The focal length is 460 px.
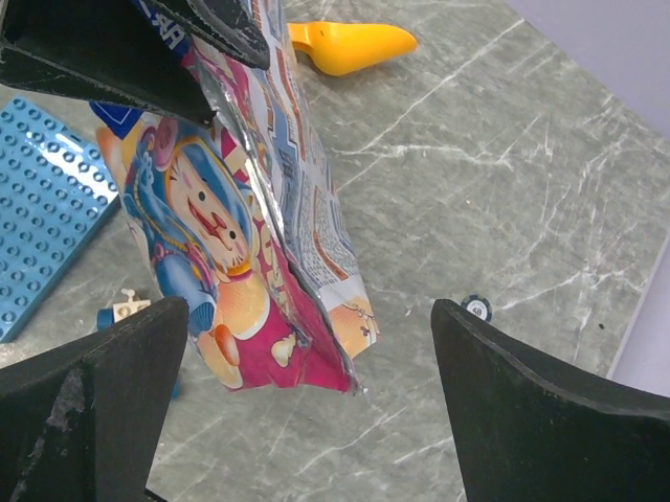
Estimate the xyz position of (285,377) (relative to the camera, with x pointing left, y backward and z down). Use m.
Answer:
(0.026, -0.235, 0.065)

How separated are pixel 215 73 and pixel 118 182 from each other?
7.15 inches

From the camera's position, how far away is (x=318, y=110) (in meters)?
0.51

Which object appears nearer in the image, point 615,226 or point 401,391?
point 401,391

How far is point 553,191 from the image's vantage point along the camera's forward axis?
0.58 metres

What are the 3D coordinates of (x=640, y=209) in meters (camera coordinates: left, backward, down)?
(-0.410, -0.615, -0.056)

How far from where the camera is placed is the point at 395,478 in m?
0.47

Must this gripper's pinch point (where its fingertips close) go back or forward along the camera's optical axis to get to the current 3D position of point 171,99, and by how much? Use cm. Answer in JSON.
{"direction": "forward", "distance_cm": 3.1}

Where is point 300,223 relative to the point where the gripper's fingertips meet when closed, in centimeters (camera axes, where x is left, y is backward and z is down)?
(1.0, -10.5, -3.3)

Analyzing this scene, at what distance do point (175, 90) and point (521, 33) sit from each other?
0.57 meters

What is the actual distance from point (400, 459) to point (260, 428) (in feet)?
0.50

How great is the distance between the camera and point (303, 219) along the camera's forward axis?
258 millimetres

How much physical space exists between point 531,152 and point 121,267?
1.636ft

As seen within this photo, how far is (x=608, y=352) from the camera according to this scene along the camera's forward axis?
1.863ft

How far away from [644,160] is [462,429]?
0.67 metres

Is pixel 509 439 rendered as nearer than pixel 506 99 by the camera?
Yes

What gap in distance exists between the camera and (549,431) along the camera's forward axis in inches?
2.81

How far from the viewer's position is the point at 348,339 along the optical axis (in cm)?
25.1

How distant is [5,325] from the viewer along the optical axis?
1.252ft

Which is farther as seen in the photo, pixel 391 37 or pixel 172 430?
pixel 391 37

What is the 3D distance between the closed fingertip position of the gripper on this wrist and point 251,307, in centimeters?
10.9

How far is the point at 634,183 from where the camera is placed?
2.031 feet

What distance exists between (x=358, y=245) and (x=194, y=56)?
1.099 ft

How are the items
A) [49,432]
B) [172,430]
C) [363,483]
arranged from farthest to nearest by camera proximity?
[363,483], [172,430], [49,432]

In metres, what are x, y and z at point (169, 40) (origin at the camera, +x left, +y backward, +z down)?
(0.070, -0.188, -0.089)

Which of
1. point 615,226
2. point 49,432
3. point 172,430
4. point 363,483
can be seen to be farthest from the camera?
point 615,226

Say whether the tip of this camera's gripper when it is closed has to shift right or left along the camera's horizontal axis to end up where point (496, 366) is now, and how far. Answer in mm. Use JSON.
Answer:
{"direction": "right", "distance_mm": 42}
